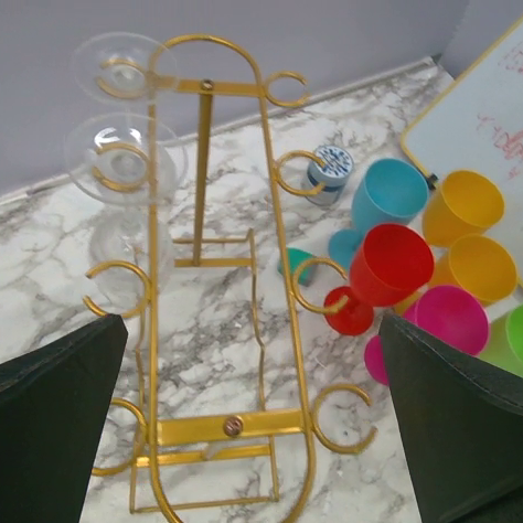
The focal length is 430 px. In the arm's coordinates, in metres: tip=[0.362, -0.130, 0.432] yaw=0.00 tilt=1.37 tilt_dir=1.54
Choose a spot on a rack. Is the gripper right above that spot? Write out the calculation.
Rack: at (233, 426)
Spot straight below the gripper: (206, 449)
Gap right in the picture ≈ 0.002 m
Gap up in the picture ≈ -0.021 m (as if seen from straight overhead; perspective puts the point's pixel above the landing spot)
Picture right, in the arm's axes = (cos(yaw), sin(yaw)) = (cos(0.00), sin(0.00)) = (1.000, 0.000)
Picture up, in the arm's axes = (-sin(yaw), cos(yaw)) = (0.000, 1.000)
Move = gap right × picture right + gap up × picture up = 0.002 × (1.000, 0.000) + (-0.021) × (0.000, 1.000) = (0.002, -0.021) m
Goal = tip + move = (0.362, -0.130) + (0.002, -0.021) = (0.364, -0.151) m
Length of the move = √(0.002² + (-0.021)²) = 0.021 m
Lined up (within 0.02 m)? 0.021 ≥ 0.02, so no
